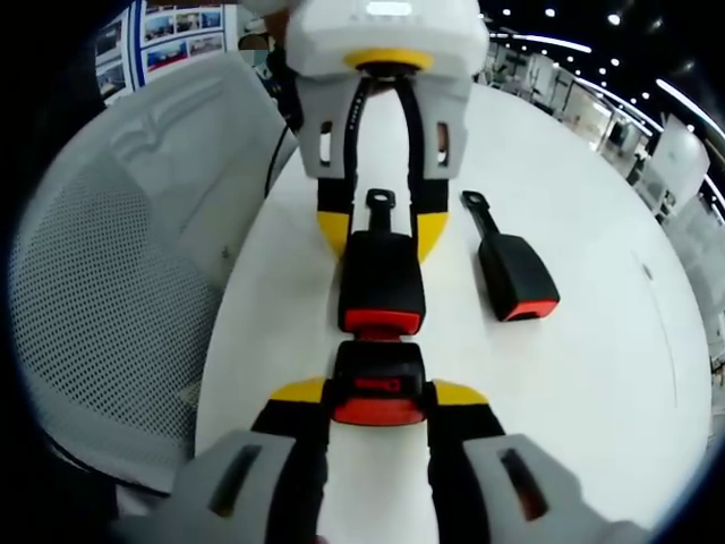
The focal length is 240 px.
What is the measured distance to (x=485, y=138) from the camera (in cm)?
36.8

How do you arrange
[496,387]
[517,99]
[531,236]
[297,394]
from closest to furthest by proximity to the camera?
[297,394], [496,387], [531,236], [517,99]

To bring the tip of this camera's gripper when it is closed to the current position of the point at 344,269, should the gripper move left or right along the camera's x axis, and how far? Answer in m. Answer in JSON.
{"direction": "left", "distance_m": 0.019}

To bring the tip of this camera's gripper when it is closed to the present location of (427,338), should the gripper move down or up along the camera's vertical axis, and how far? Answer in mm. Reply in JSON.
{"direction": "up", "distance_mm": 22}

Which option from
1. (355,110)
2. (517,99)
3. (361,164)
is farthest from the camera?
(517,99)

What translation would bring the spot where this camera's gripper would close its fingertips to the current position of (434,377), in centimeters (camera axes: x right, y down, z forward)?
(3.6, 0.0, 0.9)

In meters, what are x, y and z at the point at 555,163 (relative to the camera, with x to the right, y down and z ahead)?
(0.409, -0.250, 0.362)

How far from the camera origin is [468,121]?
16.85 inches

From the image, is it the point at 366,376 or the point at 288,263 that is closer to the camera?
the point at 366,376

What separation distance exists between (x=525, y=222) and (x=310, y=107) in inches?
9.53

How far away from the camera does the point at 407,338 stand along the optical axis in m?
0.150

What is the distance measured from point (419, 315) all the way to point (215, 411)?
0.144m

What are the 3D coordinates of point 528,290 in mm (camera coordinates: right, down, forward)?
(109, 9, 138)

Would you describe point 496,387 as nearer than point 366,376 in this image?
No

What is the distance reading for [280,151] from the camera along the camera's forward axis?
0.919 ft

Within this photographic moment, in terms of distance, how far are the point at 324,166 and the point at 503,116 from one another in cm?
76.3

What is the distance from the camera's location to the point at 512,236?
17.8 centimetres

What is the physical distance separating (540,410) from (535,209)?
23.9 centimetres

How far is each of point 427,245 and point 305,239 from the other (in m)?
0.102

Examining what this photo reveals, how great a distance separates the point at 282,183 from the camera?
247 mm

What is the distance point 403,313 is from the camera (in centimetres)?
12.6

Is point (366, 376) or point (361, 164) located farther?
point (361, 164)

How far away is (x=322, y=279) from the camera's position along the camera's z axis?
174 mm

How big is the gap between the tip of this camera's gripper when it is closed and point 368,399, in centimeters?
2.3

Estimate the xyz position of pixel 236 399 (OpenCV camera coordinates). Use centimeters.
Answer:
(-8.4, 7.7, 12.0)

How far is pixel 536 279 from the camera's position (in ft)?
0.471

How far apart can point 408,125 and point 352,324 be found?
12.1cm
